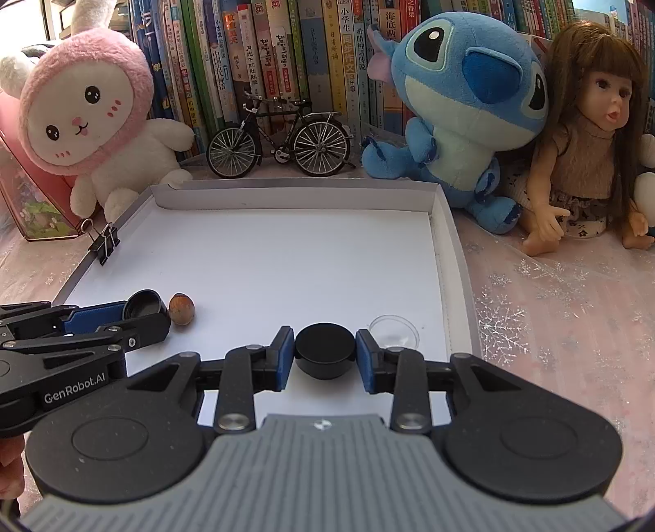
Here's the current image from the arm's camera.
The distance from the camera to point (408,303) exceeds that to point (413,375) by 5 inches.
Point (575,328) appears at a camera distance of 6 inches.
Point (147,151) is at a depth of 11 inches.
